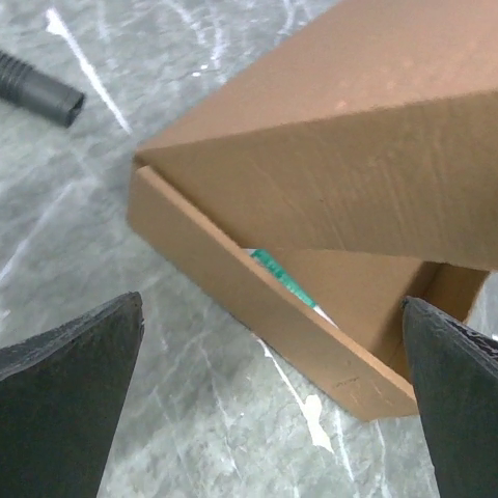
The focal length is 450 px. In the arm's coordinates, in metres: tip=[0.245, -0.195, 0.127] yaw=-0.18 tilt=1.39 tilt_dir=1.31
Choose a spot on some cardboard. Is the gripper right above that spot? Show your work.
Cardboard: at (371, 161)
Spot straight below the gripper: (187, 373)
Gap right in the image: about 0.016 m
Gap up in the image: about 0.036 m
Image right, in the arm's axes = (cos(yaw), sin(yaw)) = (cos(-0.18), sin(-0.18)) = (0.984, -0.179)
Image up, in the arm's axes = (-sin(yaw), cos(yaw)) = (0.179, 0.984)
Move = gap right * image right + gap up * image up = 0.016 * (0.984, -0.179) + 0.036 * (0.179, 0.984) = (0.022, 0.033) m
Target = tip + move = (0.245, -0.195) + (0.022, 0.033) = (0.267, -0.162) m
Length of the move = sqrt(0.022^2 + 0.033^2) = 0.040 m
Lined up (within 0.02 m)? 0.040 >= 0.02, so no
